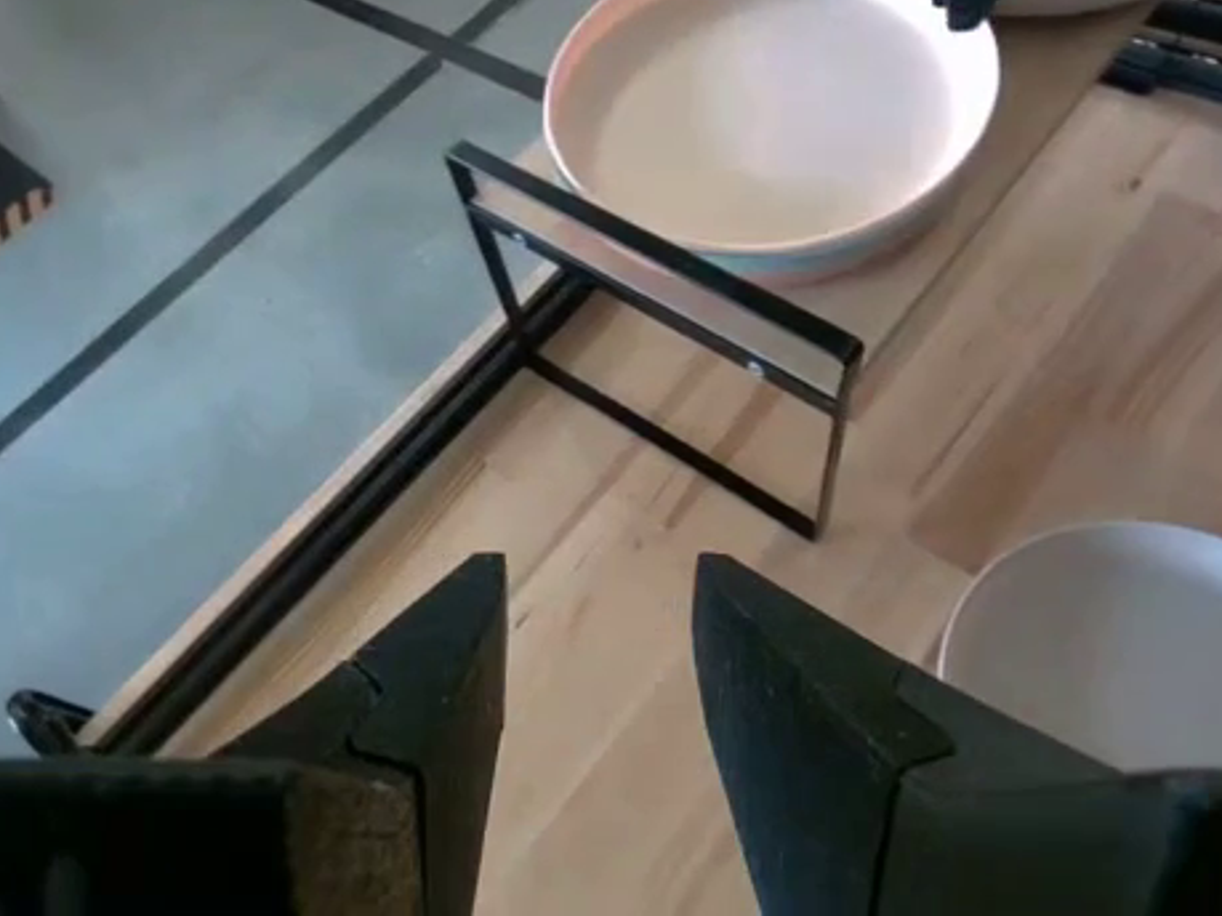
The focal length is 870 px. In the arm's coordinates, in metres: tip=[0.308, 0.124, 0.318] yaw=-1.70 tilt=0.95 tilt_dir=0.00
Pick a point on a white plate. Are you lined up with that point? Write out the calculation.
White plate: at (773, 94)
Going straight down, the gripper lands at: (697, 896)
Gap right in the picture ≈ 0.074 m
Gap up in the picture ≈ 0.308 m
Picture right, in the arm's axes = (cos(yaw), sin(yaw)) = (cos(-1.70), sin(-1.70)) = (-0.129, -0.992)
Picture up, in the arm's axes = (-sin(yaw), cos(yaw)) = (0.992, -0.129)
Move = gap right × picture right + gap up × picture up = 0.074 × (-0.129, -0.992) + 0.308 × (0.992, -0.129) = (0.296, -0.113) m
Target = tip + move = (0.308, 0.124) + (0.296, -0.113) = (0.604, 0.011) m
Length of the move = √(0.296² + (-0.113)²) = 0.317 m
Lined up (within 0.02 m)? 0.317 ≥ 0.02, so no
